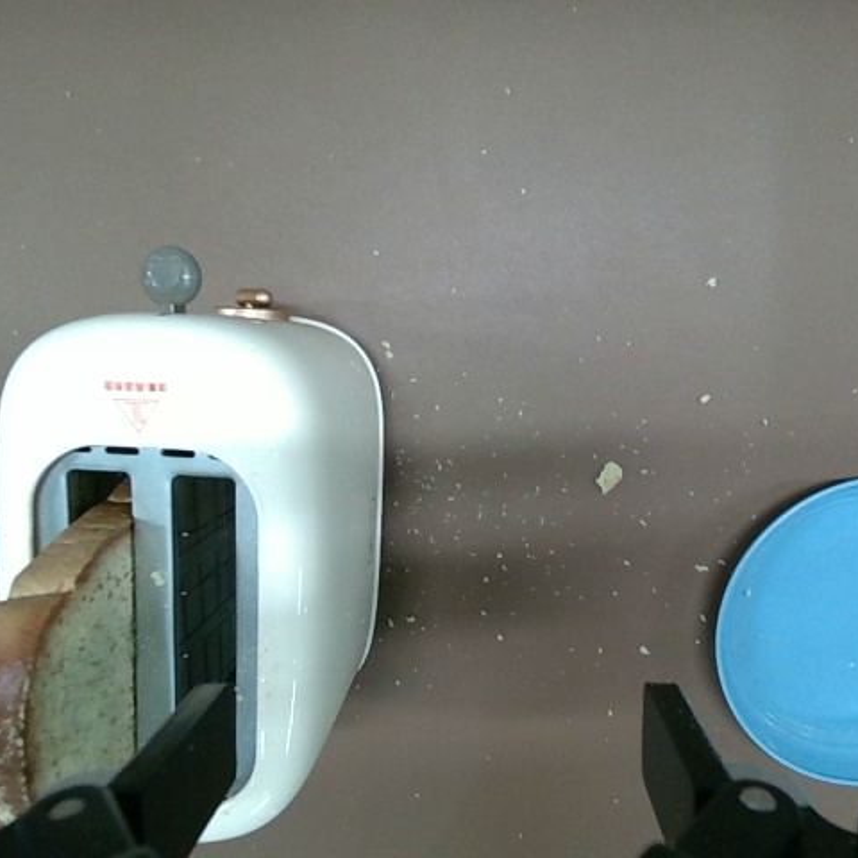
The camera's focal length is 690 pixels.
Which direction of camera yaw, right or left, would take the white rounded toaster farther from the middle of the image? Right.
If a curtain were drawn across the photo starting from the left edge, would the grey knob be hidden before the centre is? Yes.
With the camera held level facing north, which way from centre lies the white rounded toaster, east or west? West.
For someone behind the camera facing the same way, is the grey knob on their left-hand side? Yes.
